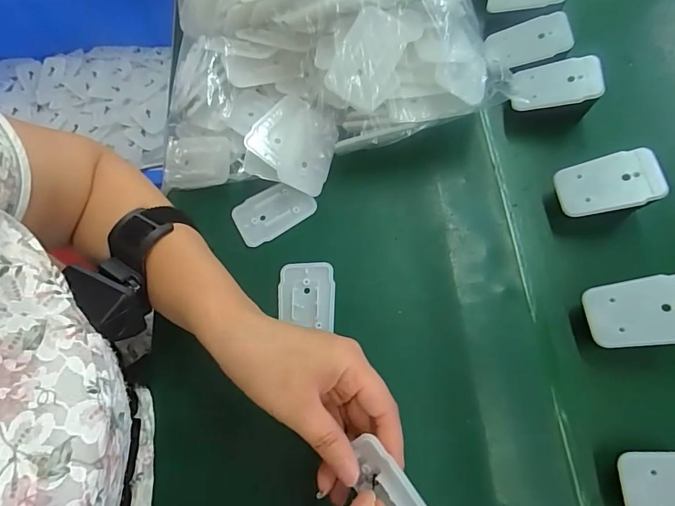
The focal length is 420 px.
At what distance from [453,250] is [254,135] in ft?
0.63

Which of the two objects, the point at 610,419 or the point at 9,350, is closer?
the point at 9,350

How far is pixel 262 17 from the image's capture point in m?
0.35

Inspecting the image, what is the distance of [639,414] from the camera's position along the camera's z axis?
0.941 feet

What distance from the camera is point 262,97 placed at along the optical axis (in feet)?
1.25

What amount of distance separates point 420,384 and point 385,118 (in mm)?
208

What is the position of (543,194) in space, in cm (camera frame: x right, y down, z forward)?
(17.3, -4.9, 35.0)

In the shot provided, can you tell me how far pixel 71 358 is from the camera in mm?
193

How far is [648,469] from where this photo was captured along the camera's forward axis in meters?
0.25

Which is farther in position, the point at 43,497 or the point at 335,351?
the point at 335,351

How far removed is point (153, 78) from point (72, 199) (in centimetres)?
45.8

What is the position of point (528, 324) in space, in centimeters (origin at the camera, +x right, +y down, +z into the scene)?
(14.4, 5.4, 31.4)

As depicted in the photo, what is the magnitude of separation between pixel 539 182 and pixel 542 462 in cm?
21.6

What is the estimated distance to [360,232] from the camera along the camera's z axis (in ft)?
1.15

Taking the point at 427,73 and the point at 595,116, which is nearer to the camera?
the point at 427,73

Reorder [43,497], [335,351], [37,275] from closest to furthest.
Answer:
[43,497], [37,275], [335,351]

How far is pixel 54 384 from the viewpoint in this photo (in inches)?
7.42

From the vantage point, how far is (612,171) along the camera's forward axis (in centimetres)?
31.1

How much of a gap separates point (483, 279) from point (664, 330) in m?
0.12

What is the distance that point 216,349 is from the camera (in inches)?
9.44

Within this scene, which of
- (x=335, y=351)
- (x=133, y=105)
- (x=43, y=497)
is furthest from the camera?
(x=133, y=105)

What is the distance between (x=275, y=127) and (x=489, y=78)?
0.18m

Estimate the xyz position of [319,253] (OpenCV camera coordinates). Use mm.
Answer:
(-15, 0, 348)
